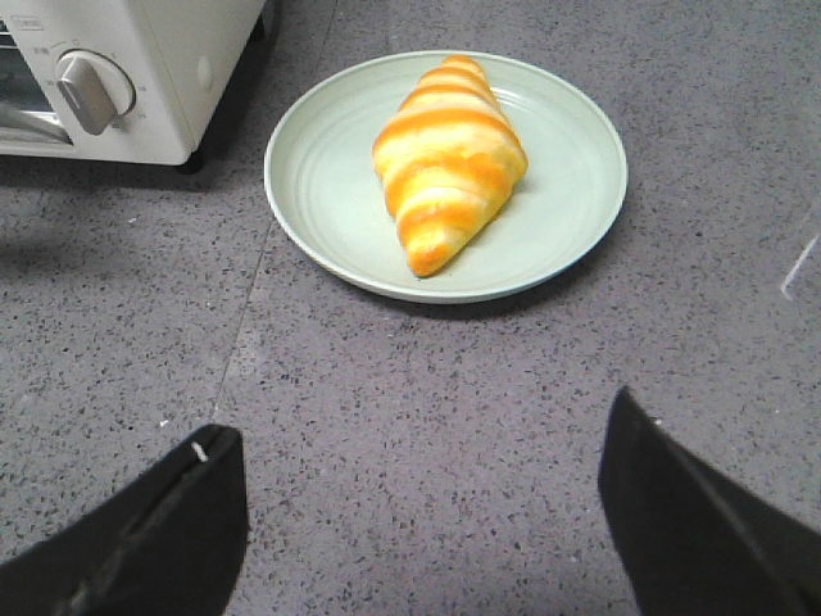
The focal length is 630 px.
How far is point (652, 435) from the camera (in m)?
0.10
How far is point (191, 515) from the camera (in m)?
0.09
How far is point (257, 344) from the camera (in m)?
0.31
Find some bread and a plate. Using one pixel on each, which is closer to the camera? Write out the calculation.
Bread: pixel (449, 154), depth ~ 32.2 cm
Plate: pixel (323, 186), depth ~ 36.6 cm
Compare the depths: 32.2 < 36.6
Closer: bread
